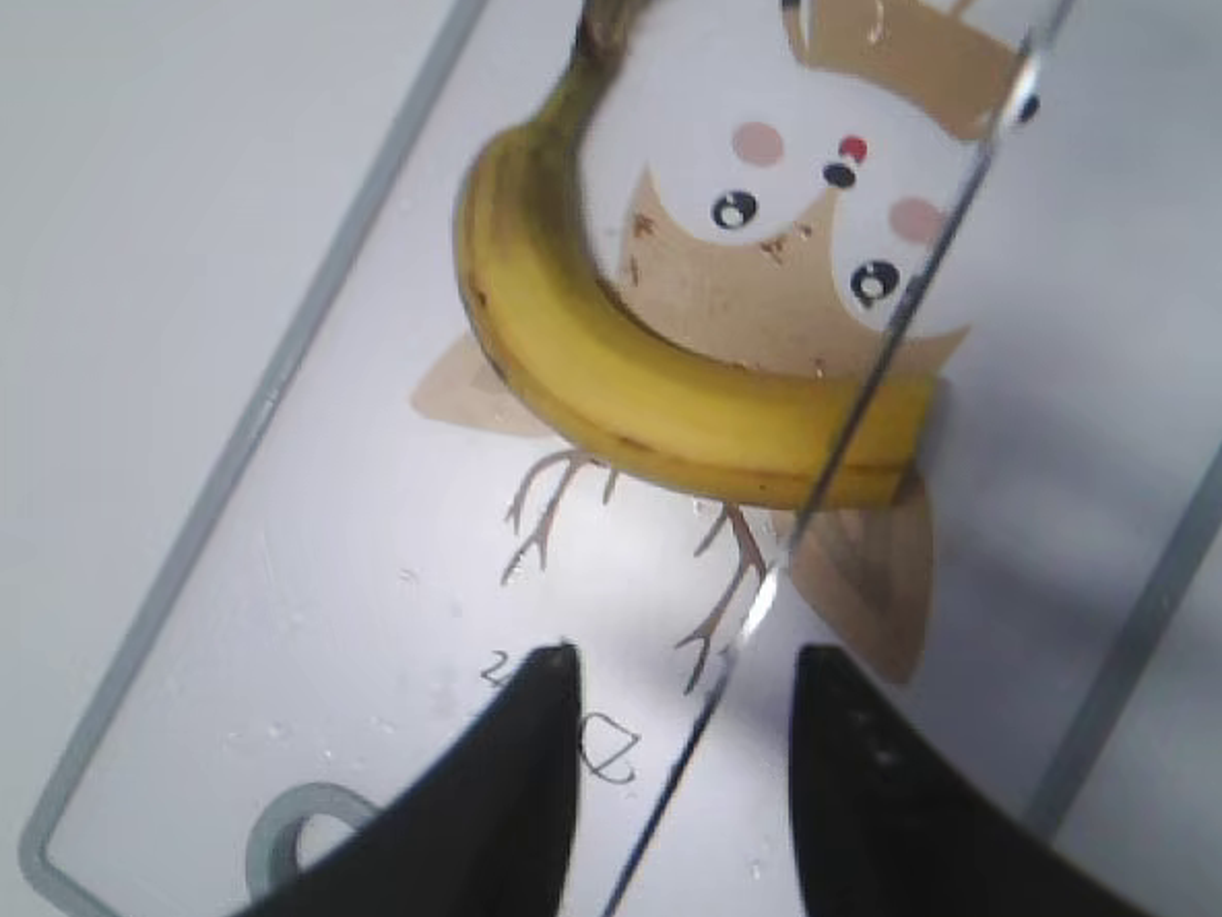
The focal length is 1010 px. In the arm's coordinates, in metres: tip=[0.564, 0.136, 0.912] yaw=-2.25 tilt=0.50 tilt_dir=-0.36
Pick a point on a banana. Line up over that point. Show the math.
Banana: at (622, 341)
Spot straight below the gripper: (765, 650)
Error right in the picture: about -0.030 m
Error up in the picture: about 0.070 m
Picture right, in the arm's axes = (cos(yaw), sin(yaw)) = (cos(-2.25), sin(-2.25)) = (-0.628, -0.778)
Picture up, in the arm's axes = (-sin(yaw), cos(yaw)) = (0.778, -0.628)
Move = error right * picture right + error up * picture up = -0.030 * (-0.628, -0.778) + 0.070 * (0.778, -0.628) = (0.073, -0.021) m
New position = tip + move = (0.564, 0.136) + (0.073, -0.021) = (0.637, 0.115) m
Length of the move = sqrt(0.073^2 + (-0.021)^2) = 0.076 m
Lined up already (within 0.02 m)? 0.076 >= 0.02, so no
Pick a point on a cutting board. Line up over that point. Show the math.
Cutting board: at (312, 612)
Spot straight below the gripper: (765, 650)
Error right in the picture: about -0.117 m
Error up in the picture: about 0.007 m
Picture right, in the arm's axes = (cos(yaw), sin(yaw)) = (cos(-2.25), sin(-2.25)) = (-0.628, -0.778)
Picture up, in the arm's axes = (-sin(yaw), cos(yaw)) = (0.778, -0.628)
Move = error right * picture right + error up * picture up = -0.117 * (-0.628, -0.778) + 0.007 * (0.778, -0.628) = (0.079, 0.087) m
New position = tip + move = (0.564, 0.136) + (0.079, 0.087) = (0.643, 0.223) m
Length of the move = sqrt(0.079^2 + 0.087^2) = 0.118 m
Lined up already (within 0.02 m)? 0.118 >= 0.02, so no
